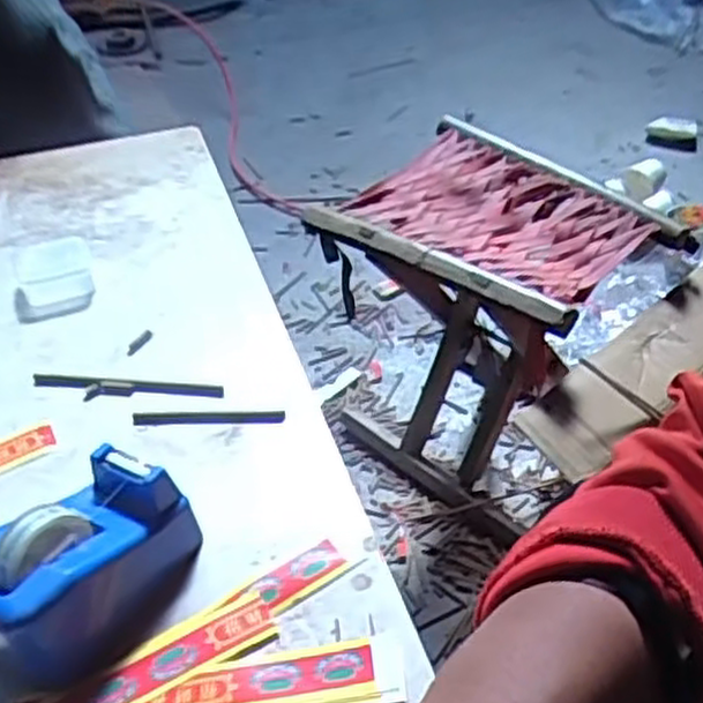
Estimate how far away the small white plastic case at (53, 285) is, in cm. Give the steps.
Edges: (54, 239), (53, 318)
Real span ≈ 5.4 cm
Span in the image = √((54 - 53)² + (318 - 239)²) = 79 px
Focal length ≈ 880 px
Depth = focal length × real span / span in the image = 880 × 5.4 / 79 = 60.2 cm
